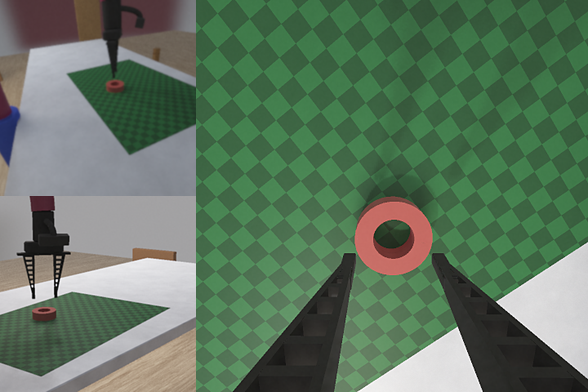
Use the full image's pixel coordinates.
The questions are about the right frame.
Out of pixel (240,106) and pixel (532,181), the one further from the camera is pixel (532,181).
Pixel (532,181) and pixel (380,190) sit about 126mm from each other.
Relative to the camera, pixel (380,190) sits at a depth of 191mm.
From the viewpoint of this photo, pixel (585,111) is 195mm away.
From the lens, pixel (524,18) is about 177mm away.
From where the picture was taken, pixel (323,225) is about 193mm away.
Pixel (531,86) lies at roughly 187mm from the camera.
